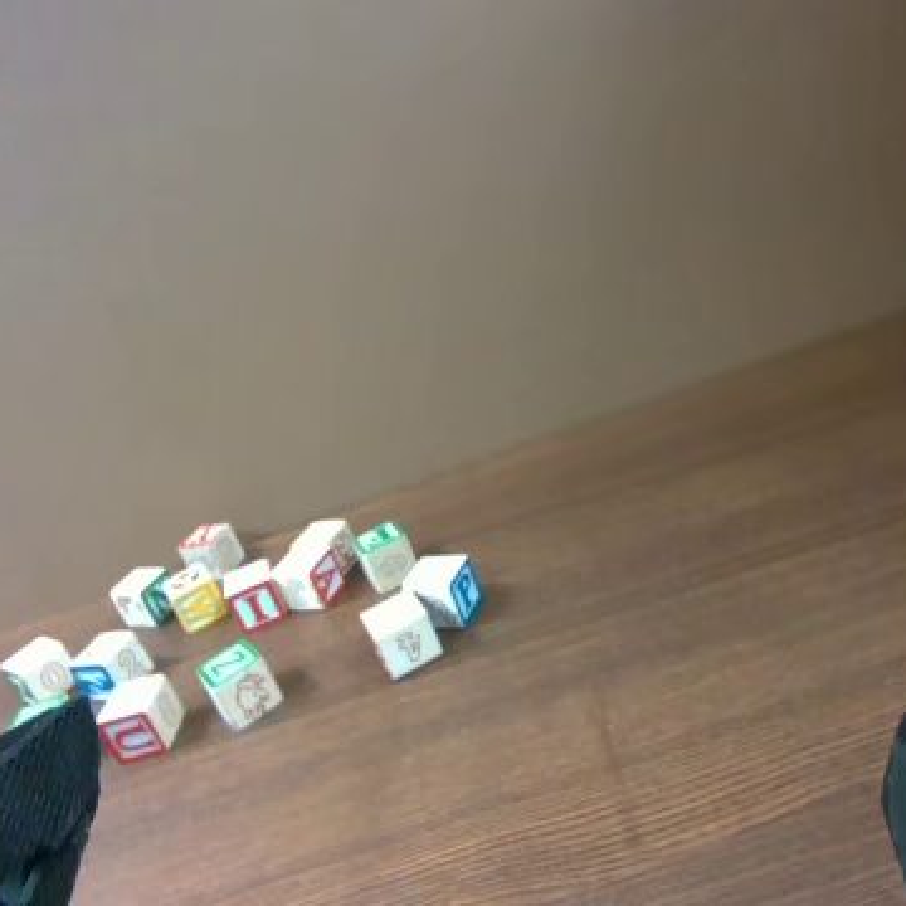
How wide must the gripper open to fit around the baseball cube at (235, 675)? (in inches)
1.2 in
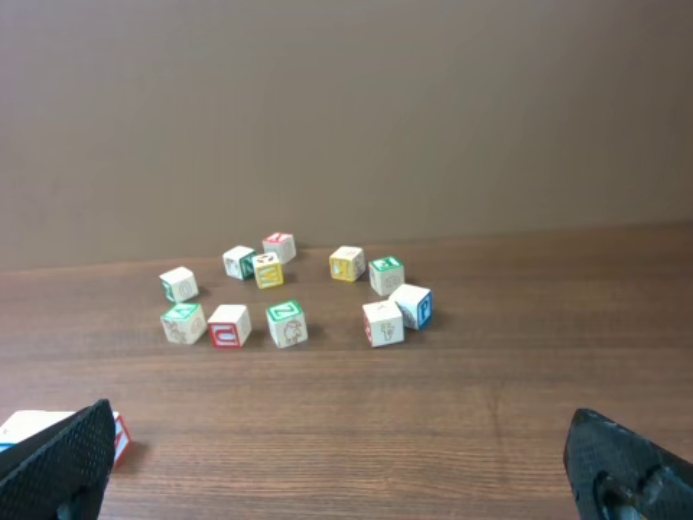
How wide must the gripper open to fit around the green-and-white cube at (285, 312)? (in inches)
1.4 in
